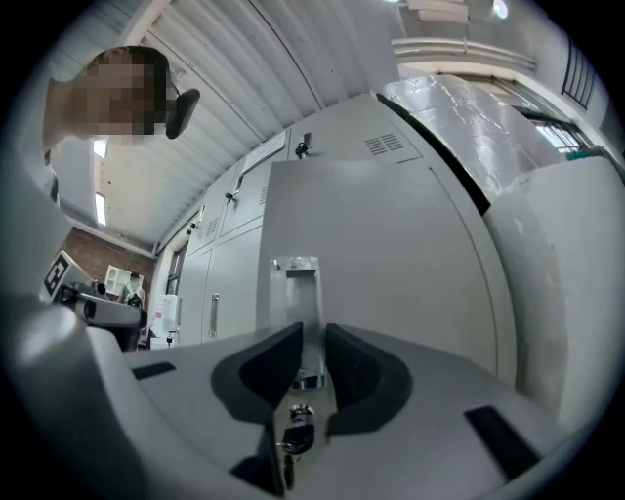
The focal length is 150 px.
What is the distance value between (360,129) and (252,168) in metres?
0.393

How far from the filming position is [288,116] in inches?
46.65

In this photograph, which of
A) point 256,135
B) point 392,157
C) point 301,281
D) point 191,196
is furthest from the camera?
point 191,196

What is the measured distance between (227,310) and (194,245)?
1.318 feet

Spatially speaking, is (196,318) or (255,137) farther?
(255,137)

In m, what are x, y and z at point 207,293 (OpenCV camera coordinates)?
(-0.300, 0.118, 0.352)

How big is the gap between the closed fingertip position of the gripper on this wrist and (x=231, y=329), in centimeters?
25.8

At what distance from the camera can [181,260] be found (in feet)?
8.618

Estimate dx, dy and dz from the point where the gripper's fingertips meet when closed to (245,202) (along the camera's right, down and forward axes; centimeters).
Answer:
(-19.9, -19.9, 29.9)

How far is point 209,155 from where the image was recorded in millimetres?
1411

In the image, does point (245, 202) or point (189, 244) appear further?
point (189, 244)

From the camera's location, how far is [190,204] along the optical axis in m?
2.045

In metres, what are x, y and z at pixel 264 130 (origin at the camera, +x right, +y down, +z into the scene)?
(-0.545, -1.310, 1.286)

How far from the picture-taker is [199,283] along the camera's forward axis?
1.284ft

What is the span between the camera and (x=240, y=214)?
1.295 feet

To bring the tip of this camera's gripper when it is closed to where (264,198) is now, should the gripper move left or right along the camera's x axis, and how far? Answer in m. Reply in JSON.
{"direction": "left", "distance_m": 0.125}

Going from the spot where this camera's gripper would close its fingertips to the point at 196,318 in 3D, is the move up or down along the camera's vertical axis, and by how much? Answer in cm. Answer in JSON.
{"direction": "down", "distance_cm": 14.8}

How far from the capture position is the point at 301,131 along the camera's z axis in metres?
0.420

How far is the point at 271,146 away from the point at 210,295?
54.4cm

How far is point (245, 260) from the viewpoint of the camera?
313mm

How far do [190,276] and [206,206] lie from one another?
351 millimetres

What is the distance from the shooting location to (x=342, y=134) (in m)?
0.316

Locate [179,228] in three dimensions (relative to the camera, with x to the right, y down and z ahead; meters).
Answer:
(-2.667, -0.459, 2.283)

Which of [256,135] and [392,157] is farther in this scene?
[256,135]

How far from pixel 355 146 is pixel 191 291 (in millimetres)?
638

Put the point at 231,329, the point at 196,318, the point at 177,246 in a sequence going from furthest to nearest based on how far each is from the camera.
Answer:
the point at 177,246 → the point at 196,318 → the point at 231,329

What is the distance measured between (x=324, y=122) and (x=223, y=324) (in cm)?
63.0
